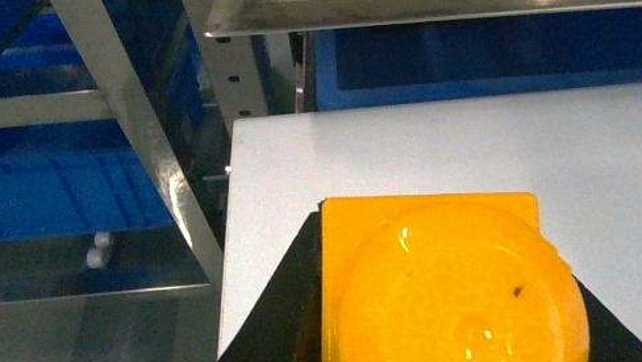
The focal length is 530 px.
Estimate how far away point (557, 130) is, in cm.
33.1
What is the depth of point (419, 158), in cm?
32.0
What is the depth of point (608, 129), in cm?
33.0
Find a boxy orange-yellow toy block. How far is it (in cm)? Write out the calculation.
Pixel: (454, 312)
Edges: (323, 307), (585, 305)
Span in the image = √((585 - 323)² + (307 - 305)²) = 262 px
Actual span ≈ 3.3 cm
Distance = focal length × actual span / span in the image = 530 × 3.3 / 262 = 6.7 cm
